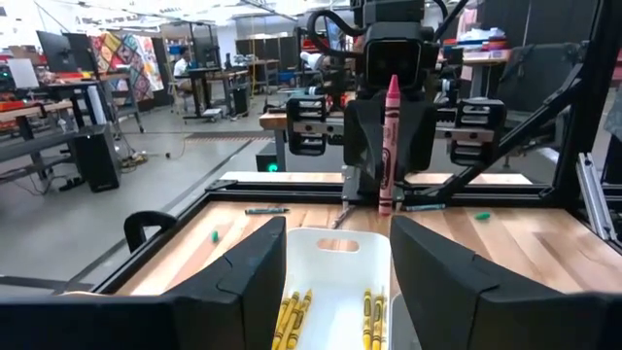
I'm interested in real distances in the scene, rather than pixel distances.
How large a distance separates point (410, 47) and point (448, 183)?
43.6 centimetres

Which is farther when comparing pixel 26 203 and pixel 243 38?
pixel 243 38

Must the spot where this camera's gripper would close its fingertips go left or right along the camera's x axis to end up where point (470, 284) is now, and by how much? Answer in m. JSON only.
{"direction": "right", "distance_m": 0.021}

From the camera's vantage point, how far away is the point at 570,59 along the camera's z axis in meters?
2.147

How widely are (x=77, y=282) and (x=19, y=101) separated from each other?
7.024ft

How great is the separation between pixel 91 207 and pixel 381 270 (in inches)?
122.75

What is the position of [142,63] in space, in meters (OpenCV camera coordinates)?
(-2.874, -1.917, 5.257)

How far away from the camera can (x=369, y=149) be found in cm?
23.1

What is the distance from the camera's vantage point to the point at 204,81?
17.928 feet

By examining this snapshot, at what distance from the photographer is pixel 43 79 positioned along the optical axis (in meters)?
3.263

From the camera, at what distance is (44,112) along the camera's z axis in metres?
2.960

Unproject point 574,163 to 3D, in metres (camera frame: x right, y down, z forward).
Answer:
(0.476, -0.025, 0.565)

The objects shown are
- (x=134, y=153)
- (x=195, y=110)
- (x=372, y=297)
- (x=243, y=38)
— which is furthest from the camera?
(x=195, y=110)

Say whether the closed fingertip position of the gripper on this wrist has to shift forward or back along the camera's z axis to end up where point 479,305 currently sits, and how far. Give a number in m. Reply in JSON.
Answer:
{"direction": "back", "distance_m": 0.050}

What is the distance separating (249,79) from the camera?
5.711 meters

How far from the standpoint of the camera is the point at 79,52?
3.598m

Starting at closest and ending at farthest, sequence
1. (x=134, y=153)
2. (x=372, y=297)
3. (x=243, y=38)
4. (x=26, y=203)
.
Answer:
(x=372, y=297) → (x=26, y=203) → (x=134, y=153) → (x=243, y=38)

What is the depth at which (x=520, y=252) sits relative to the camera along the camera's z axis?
0.487 m

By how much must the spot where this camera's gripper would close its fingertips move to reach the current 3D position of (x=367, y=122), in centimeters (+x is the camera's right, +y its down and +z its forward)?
(3.4, -6.4, 14.4)

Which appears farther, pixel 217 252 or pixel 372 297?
pixel 217 252

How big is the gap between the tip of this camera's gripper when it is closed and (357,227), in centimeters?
48.8

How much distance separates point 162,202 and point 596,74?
289.3cm

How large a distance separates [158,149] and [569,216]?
4.421 meters

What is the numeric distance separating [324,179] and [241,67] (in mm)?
5128

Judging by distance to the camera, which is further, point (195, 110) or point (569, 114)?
point (195, 110)

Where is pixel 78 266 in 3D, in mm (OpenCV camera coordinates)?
(-1472, 560, 1952)

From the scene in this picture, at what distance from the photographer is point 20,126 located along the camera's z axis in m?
3.089
